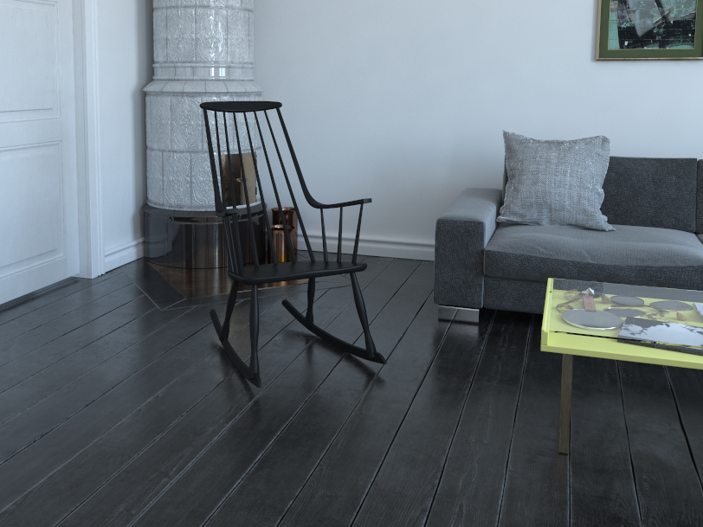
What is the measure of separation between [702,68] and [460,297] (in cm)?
191

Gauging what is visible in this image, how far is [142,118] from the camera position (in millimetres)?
4544

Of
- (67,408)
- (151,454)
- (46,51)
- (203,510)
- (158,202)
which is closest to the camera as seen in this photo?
(203,510)

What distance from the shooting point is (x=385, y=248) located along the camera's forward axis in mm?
4787

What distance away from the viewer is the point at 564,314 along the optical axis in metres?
10.9

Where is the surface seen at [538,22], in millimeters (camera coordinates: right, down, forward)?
(1069, -1368, 4245)

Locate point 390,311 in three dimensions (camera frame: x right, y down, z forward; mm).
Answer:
(187, 223, 3737)

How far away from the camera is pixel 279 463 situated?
231cm

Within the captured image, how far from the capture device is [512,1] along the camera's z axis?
14.0 ft

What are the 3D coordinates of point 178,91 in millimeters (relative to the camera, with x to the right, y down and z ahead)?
(-978, -970, 4198)

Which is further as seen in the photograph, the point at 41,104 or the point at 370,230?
the point at 370,230

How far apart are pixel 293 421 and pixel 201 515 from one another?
0.58 meters

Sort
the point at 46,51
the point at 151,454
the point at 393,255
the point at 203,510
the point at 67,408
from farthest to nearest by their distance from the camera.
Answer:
the point at 393,255 → the point at 46,51 → the point at 67,408 → the point at 151,454 → the point at 203,510

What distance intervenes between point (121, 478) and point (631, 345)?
149 centimetres

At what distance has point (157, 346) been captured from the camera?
3199 mm

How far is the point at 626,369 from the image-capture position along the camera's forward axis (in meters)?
3.09

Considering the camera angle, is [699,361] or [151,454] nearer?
[699,361]

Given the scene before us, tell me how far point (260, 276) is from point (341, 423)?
1.95 ft

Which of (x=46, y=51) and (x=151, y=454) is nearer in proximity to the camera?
(x=151, y=454)

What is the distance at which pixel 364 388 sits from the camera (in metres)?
2.85

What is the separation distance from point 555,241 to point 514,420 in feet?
3.64

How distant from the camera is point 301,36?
15.2ft

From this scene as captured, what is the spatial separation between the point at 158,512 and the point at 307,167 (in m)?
3.06
